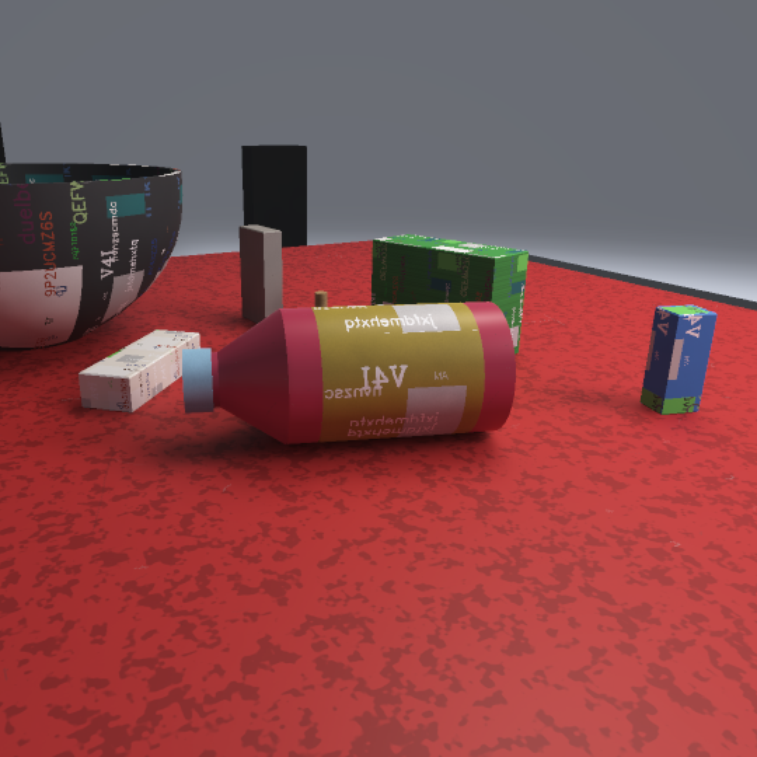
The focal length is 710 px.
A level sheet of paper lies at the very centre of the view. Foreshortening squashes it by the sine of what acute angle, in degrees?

20

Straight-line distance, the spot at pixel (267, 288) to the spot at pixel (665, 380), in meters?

0.28

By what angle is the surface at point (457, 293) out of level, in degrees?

90

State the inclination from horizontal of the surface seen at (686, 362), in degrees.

90

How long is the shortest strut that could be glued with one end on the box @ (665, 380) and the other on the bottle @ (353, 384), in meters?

0.10

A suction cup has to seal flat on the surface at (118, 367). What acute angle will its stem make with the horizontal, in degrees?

90

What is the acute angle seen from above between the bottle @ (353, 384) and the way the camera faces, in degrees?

76

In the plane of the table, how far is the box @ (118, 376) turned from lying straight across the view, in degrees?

80

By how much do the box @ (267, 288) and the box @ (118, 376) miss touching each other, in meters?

0.09

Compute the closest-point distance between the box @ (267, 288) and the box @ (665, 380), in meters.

0.26

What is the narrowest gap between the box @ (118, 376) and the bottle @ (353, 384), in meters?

0.04

